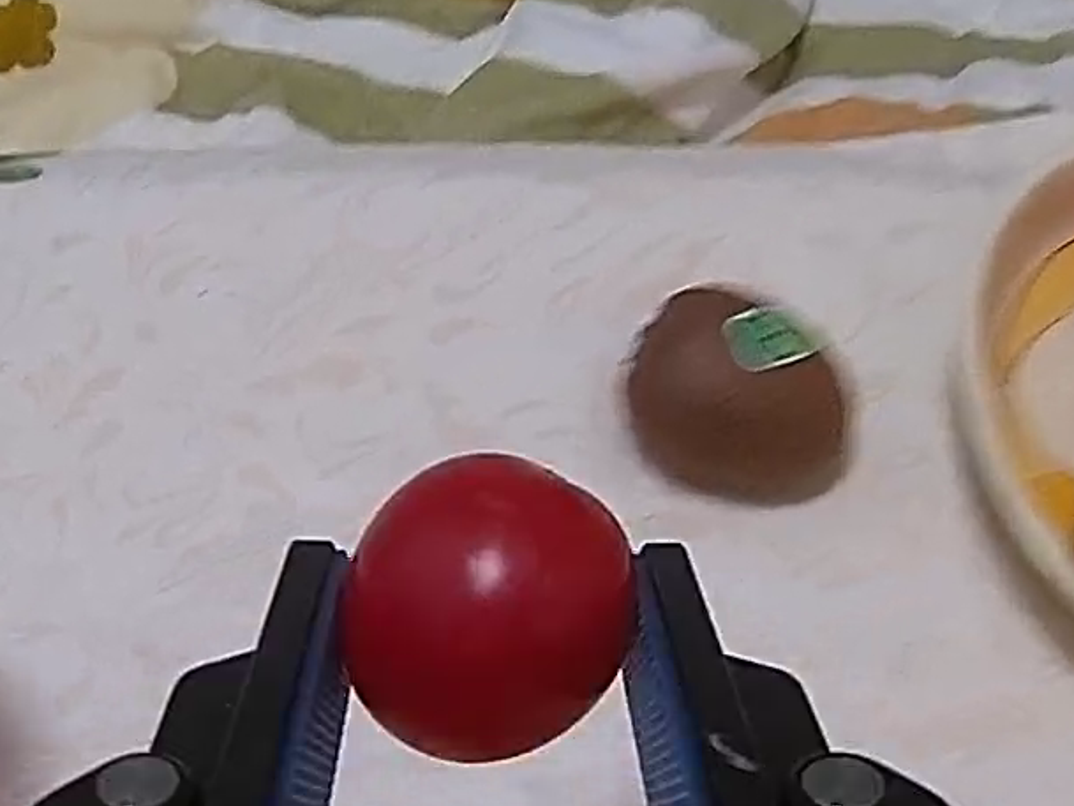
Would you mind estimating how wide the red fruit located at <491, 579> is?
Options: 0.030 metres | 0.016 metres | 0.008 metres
0.030 metres
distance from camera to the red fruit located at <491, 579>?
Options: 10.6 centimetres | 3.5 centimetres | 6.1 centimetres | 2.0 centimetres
10.6 centimetres
